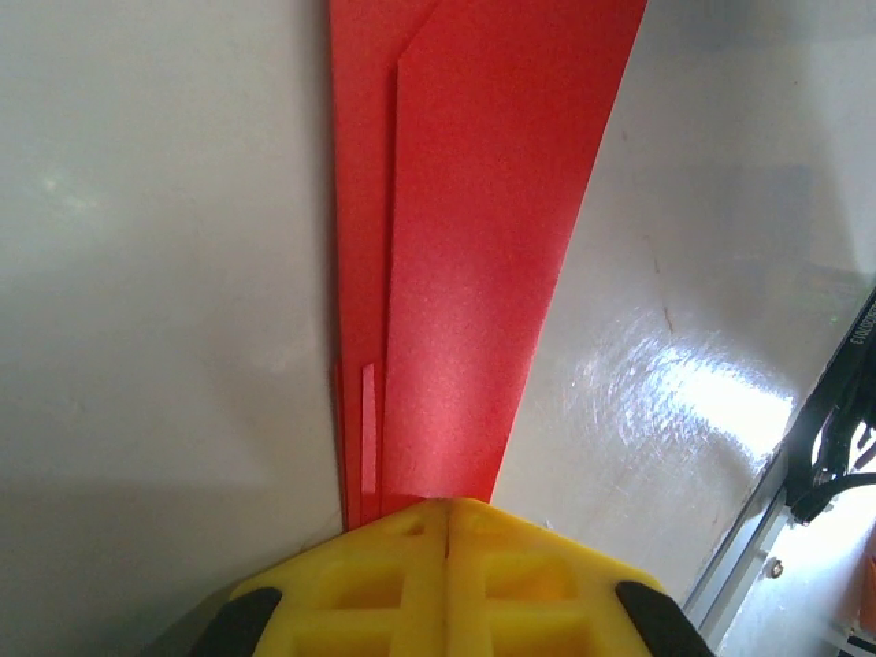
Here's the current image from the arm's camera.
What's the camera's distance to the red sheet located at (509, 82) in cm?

about 8.0 centimeters

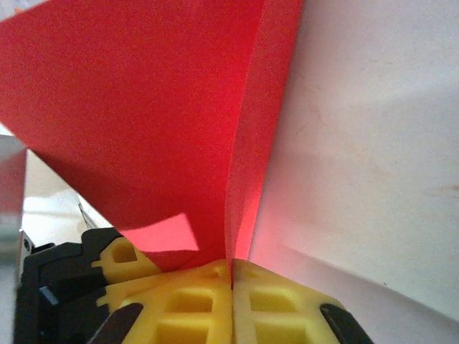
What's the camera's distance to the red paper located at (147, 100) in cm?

about 9.4 centimeters

